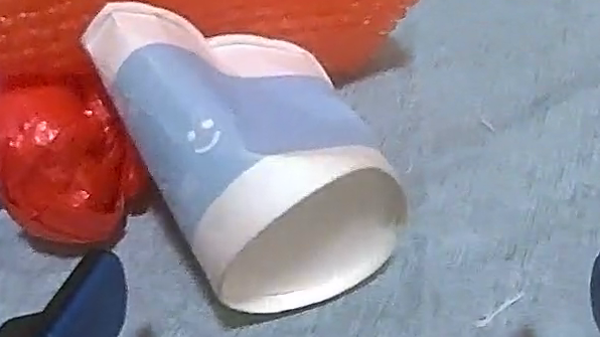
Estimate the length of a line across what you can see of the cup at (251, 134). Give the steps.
Real size: about 8.3 cm
Edges: (195, 25), (337, 297)
Apparent size = sqrt((337 - 195)^2 + (297 - 25)^2) = 307 px
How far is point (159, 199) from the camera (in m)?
0.18
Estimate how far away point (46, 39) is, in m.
0.15
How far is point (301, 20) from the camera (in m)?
0.18
